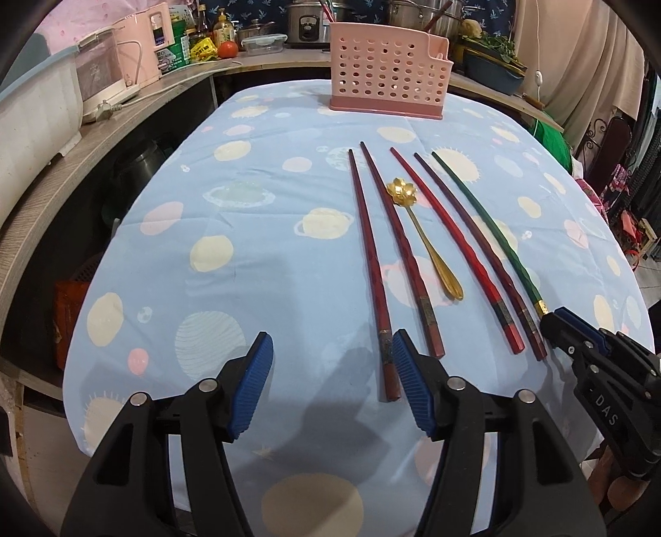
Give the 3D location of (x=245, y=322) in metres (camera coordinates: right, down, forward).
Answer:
(-0.052, 0.033, 0.145)

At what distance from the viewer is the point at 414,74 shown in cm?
27.8

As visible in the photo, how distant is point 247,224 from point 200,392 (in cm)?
14.5

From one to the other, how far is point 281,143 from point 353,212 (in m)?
0.143

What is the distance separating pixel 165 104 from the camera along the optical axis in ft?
1.314

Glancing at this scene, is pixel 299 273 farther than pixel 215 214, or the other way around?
pixel 215 214

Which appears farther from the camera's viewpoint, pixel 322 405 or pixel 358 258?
pixel 358 258

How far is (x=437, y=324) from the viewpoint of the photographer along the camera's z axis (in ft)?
0.470

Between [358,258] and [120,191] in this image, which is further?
[120,191]

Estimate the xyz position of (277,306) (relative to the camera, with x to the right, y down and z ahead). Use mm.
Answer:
(-33, 24, 152)

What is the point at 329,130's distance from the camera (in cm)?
28.8

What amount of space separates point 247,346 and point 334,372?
0.171ft

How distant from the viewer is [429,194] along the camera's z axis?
0.212 meters

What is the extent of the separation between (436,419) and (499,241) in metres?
0.183

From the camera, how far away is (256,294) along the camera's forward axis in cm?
15.6

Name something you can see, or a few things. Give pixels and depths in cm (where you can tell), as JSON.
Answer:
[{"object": "pink perforated utensil holder", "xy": [388, 70], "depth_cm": 27.5}, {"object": "wooden counter", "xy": [123, 111]}, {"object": "blue planet-print tablecloth", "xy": [256, 165], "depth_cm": 24.1}, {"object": "pink appliance", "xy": [144, 45]}, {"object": "gold flower-shaped spoon", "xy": [425, 235], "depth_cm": 18.7}]

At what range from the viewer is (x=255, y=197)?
0.688 feet

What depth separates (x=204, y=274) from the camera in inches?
6.46
